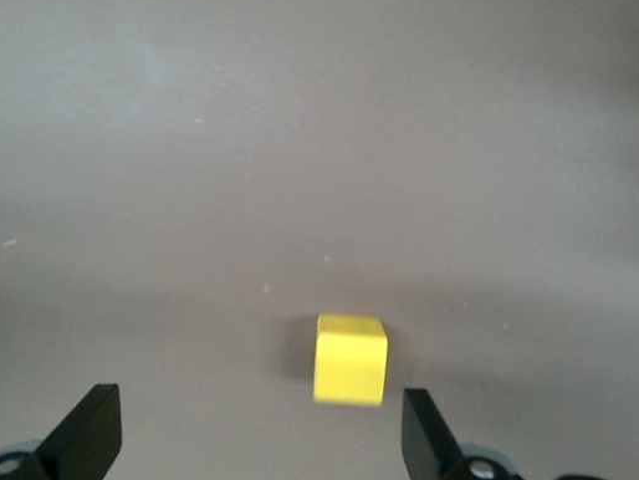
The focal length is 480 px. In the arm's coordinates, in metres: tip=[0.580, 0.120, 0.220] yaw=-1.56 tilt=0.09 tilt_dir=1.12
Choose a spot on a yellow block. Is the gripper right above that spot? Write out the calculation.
Yellow block: pixel (351, 341)
Where the gripper would land: (305, 278)
Error right in the image ≈ 0.035 m
Error up in the image ≈ -0.034 m
Image right, in the arm's axes = (cos(yaw), sin(yaw)) = (cos(-1.56), sin(-1.56)) = (0.011, -1.000)
Image up, in the arm's axes = (-sin(yaw), cos(yaw)) = (1.000, 0.011)
Move = error right * image right + error up * image up = 0.035 * (0.011, -1.000) + (-0.034) * (1.000, 0.011) = (-0.034, -0.035) m
New position = tip + move = (0.580, 0.120) + (-0.034, -0.035) = (0.546, 0.085) m
Length of the move = sqrt((-0.034)^2 + (-0.035)^2) = 0.049 m
Lined up (within 0.02 m)? 0.049 >= 0.02, so no
